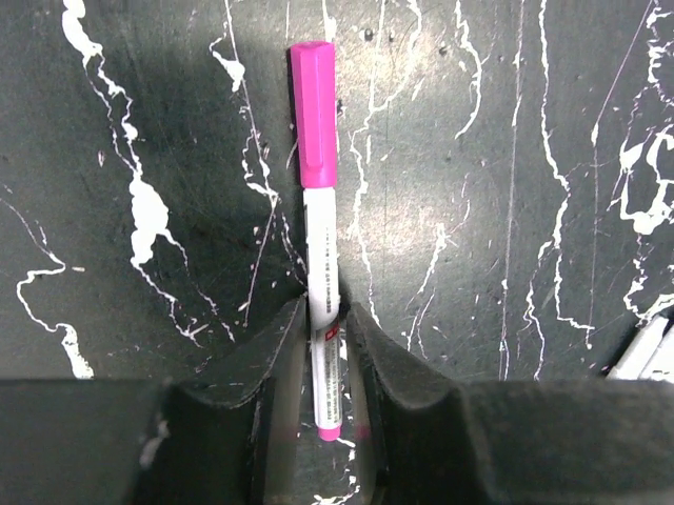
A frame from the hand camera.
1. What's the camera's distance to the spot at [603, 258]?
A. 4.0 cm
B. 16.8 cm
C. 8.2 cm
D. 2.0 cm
B.
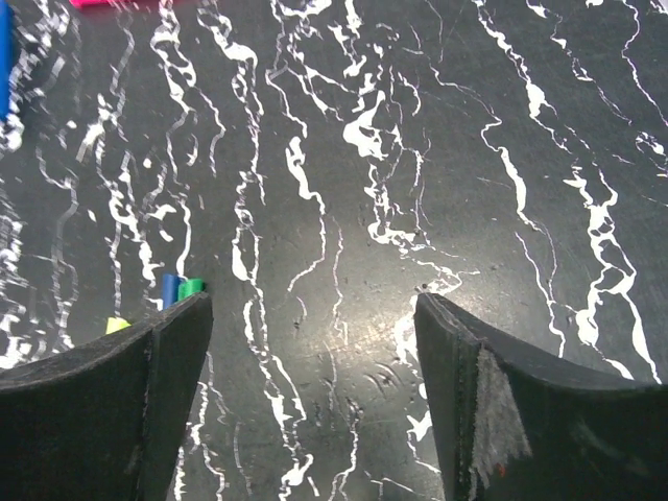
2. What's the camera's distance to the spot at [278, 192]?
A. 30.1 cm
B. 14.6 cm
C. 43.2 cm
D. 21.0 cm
A.
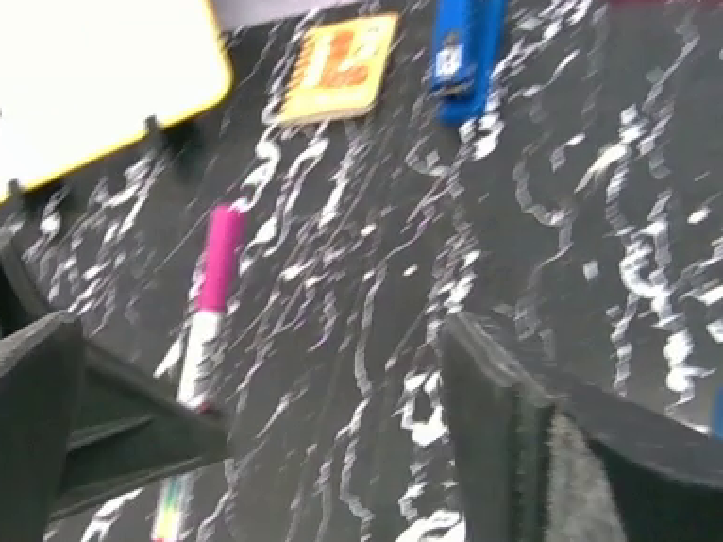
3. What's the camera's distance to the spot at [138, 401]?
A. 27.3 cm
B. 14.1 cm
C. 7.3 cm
A.
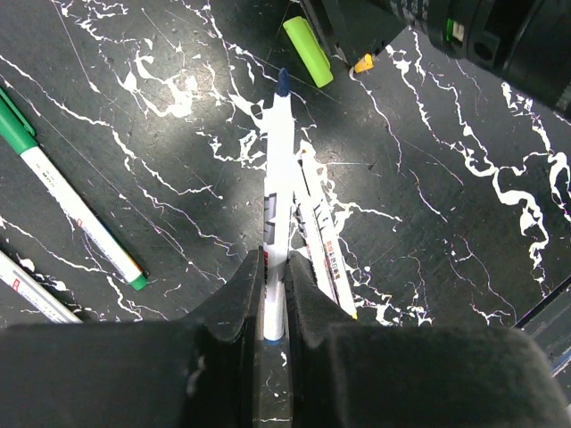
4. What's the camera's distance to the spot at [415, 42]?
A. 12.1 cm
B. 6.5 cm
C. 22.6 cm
C.
